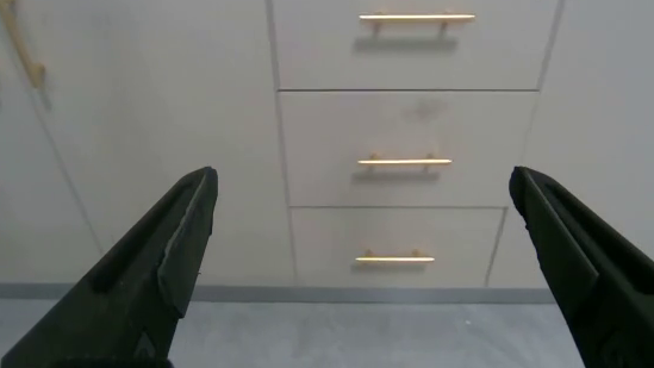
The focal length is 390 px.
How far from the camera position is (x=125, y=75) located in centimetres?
60.2

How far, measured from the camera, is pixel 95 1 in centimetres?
54.1

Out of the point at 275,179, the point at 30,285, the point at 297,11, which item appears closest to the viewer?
the point at 297,11

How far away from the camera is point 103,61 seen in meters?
0.590

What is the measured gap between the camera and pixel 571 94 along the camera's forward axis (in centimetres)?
59.6

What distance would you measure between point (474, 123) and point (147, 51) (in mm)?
516

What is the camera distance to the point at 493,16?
0.532m

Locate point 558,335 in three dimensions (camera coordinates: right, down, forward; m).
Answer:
(0.486, 0.319, 0.796)

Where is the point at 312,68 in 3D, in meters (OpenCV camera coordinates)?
(-0.021, -0.171, 0.578)

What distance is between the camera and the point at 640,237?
766 millimetres

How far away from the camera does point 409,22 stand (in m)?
0.536

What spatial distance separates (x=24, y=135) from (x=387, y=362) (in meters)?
0.783

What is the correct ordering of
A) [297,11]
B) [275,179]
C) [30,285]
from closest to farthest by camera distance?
[297,11] < [275,179] < [30,285]

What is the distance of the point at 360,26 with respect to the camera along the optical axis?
1.772ft

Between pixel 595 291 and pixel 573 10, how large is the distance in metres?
0.593

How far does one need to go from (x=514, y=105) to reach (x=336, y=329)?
0.556 meters

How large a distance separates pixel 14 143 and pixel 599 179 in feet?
3.433

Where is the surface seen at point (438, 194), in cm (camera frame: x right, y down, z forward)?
(20.4, 2.0, 70.5)

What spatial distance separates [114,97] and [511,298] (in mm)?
885

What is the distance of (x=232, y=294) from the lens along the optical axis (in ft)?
2.911

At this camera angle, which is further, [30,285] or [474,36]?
[30,285]

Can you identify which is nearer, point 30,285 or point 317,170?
point 317,170

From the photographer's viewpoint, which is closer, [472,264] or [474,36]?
[474,36]
